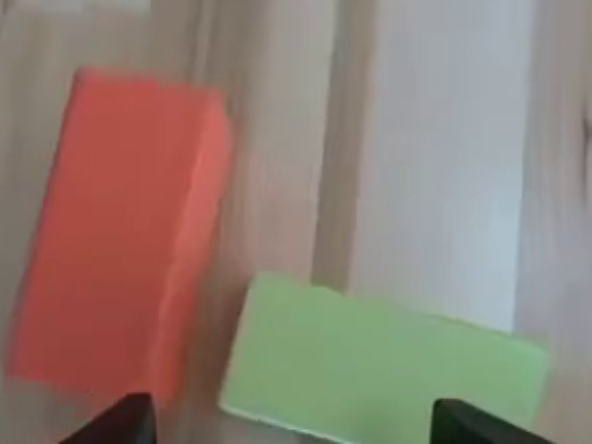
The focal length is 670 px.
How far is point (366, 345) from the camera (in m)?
0.13
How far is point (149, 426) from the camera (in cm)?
9.8
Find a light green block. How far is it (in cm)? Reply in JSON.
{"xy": [380, 372], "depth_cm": 12.9}
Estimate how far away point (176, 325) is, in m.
0.13
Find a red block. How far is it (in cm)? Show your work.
Location: (118, 234)
Opposite edges: (85, 398), (162, 81)
Apparent size = √((162 - 85)² + (398 - 81)²) = 326 px
True size ≈ 6.0 cm
Distance = focal length × true size / apparent size = 670 × 6.0 / 326 = 12.3 cm
